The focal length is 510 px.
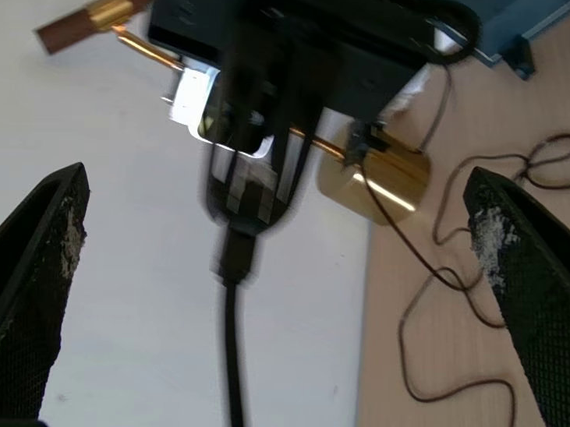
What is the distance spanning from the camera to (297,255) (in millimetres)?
670

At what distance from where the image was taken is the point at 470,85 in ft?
2.385

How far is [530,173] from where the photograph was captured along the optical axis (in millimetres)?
568

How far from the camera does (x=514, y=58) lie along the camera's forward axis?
0.646 m

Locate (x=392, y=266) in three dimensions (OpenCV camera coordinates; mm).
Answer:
(137, 68, 691)

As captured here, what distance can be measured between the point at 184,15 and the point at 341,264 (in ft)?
1.796

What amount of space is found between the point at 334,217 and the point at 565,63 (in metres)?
0.331

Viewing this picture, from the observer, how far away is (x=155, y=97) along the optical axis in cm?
66.2

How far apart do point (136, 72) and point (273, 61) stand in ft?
1.766

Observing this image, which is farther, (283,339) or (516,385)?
(283,339)

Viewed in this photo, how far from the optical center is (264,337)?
1.925ft

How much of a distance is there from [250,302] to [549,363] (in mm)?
514

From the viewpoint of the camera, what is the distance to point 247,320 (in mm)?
582

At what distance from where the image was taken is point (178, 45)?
20.8 cm

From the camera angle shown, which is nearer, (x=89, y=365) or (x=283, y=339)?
(x=89, y=365)

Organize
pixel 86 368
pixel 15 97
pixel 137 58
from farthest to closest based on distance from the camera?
pixel 137 58 > pixel 15 97 > pixel 86 368

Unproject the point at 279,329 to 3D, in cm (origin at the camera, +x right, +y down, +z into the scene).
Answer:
(-0.9, 13.6, 60.4)

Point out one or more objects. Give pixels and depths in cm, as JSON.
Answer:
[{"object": "plug", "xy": [237, 258], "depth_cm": 15.3}]
